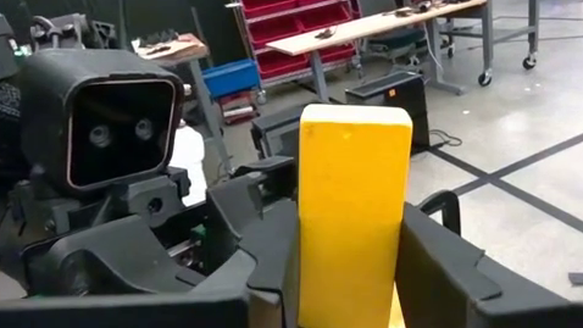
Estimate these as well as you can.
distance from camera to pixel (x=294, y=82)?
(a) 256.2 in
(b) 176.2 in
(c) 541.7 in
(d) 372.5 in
b
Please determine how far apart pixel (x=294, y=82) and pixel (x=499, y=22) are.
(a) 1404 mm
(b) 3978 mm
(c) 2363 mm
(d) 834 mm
c
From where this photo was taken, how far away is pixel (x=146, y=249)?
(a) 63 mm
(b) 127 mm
b
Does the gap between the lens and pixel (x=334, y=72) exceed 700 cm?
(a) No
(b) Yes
a
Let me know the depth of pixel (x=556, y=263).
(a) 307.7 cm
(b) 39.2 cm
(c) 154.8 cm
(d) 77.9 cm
c
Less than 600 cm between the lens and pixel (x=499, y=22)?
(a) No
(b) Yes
b
